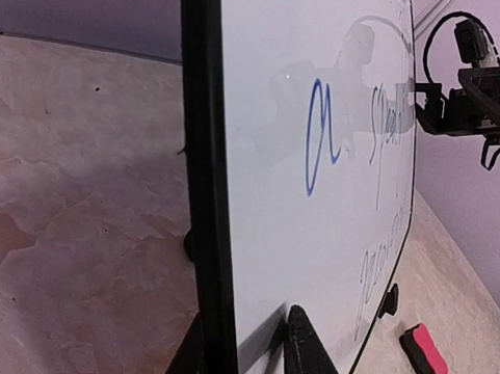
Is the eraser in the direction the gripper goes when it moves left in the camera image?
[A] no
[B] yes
[A] no
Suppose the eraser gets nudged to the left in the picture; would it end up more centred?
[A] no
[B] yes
[B] yes
